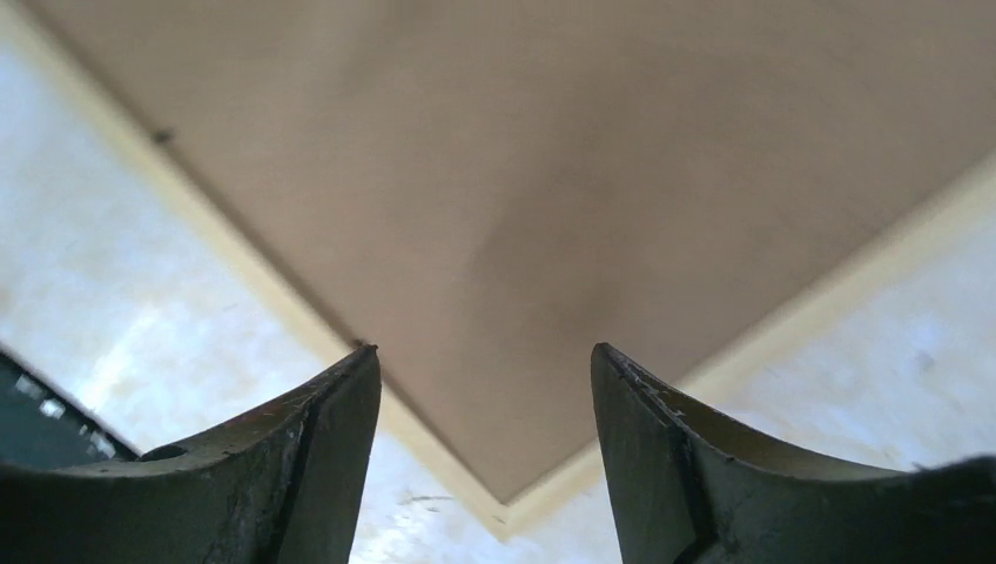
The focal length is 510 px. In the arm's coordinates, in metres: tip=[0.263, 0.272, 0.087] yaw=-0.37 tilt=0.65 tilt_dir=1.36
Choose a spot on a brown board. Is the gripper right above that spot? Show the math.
Brown board: at (530, 179)
Going straight down, the gripper lands at: (508, 294)
Offset right in the image ≈ 0.009 m
Offset up in the image ≈ 0.049 m
Image right, in the arm's axes = (cos(yaw), sin(yaw)) = (cos(-0.37), sin(-0.37)) = (0.932, -0.362)
Image up, in the arm's axes = (-sin(yaw), cos(yaw)) = (0.362, 0.932)
Move = offset right * image right + offset up * image up = 0.009 * (0.932, -0.362) + 0.049 * (0.362, 0.932) = (0.026, 0.042) m
New position = tip + move = (0.263, 0.272) + (0.026, 0.042) = (0.289, 0.314) m
Length of the move = sqrt(0.026^2 + 0.042^2) = 0.049 m
Lined up (within 0.02 m)? 0.049 >= 0.02, so no
